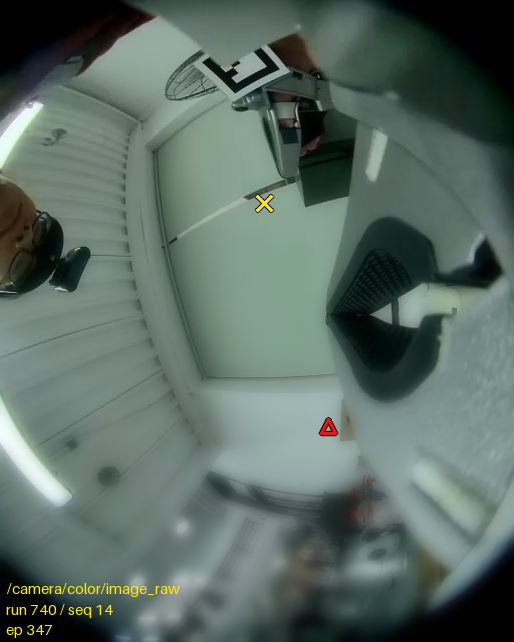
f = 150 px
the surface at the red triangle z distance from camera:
116 cm
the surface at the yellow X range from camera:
113 cm
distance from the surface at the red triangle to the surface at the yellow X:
211 cm
